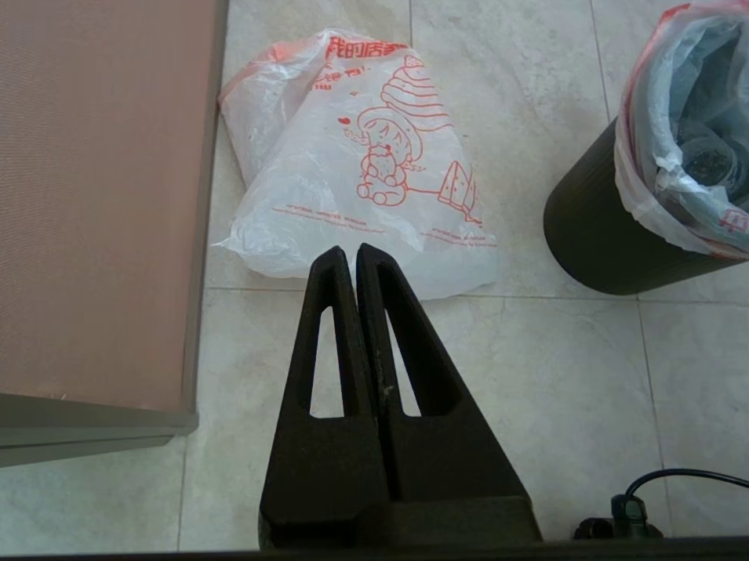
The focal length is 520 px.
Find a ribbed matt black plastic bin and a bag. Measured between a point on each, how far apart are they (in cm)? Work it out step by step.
Ribbed matt black plastic bin: at (621, 260), depth ≈ 61.2 cm
Bag: at (357, 171), depth ≈ 61.8 cm
Gap across the image ≈ 33.4 cm
Depth gap = 61.8 − 61.2 = 0.6 cm
Distance = √(gap across the image² + depth gap²) = √(33.4² + 0.6²) = 33.4 cm
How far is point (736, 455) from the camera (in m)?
0.663
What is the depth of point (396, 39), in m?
0.870
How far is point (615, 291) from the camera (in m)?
0.703
